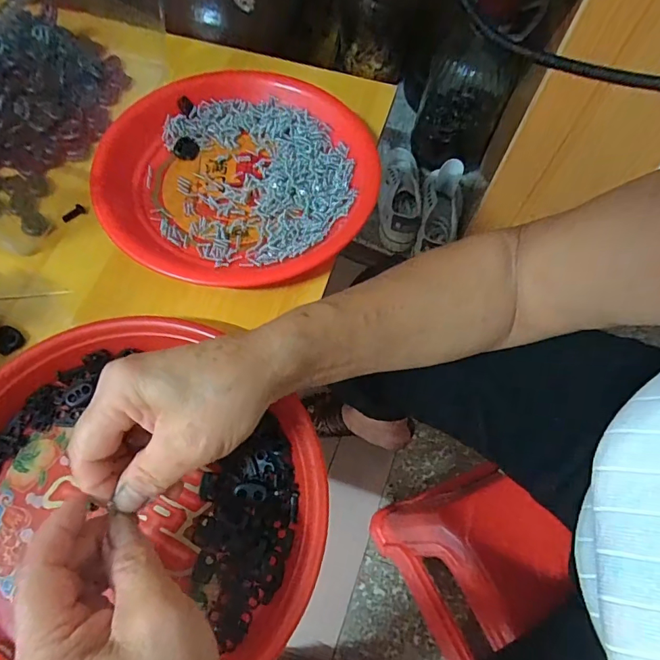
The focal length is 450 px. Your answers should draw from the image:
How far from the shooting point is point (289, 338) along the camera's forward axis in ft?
0.747

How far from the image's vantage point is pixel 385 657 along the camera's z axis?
0.667 m

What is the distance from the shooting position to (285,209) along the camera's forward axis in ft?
1.262

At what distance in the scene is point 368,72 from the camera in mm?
1166

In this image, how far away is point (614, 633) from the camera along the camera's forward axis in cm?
22.8

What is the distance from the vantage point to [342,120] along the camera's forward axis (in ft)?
1.398

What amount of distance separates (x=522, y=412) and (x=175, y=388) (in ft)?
0.964

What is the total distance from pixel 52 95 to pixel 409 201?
703mm

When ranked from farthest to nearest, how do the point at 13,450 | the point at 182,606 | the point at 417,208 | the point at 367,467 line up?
the point at 417,208
the point at 367,467
the point at 13,450
the point at 182,606

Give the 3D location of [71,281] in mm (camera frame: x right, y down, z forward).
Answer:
(-205, -38, 348)

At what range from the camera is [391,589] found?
0.711 m

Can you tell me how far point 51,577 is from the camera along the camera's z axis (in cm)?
16.9

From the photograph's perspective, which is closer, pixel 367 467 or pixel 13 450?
pixel 13 450

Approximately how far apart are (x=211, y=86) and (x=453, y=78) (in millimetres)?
675

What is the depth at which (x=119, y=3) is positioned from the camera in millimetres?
487

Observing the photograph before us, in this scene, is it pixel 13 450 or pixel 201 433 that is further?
pixel 13 450

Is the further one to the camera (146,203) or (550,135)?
(550,135)

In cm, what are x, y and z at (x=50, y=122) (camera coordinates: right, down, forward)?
(-25.1, -18.4, 40.5)

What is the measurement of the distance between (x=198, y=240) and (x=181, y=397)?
20.3cm

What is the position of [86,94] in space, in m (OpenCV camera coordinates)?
(-0.229, -0.220, 0.430)

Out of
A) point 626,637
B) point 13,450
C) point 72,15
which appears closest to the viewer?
point 626,637

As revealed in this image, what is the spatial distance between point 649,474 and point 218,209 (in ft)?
1.114

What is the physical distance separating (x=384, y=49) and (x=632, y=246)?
39.69 inches
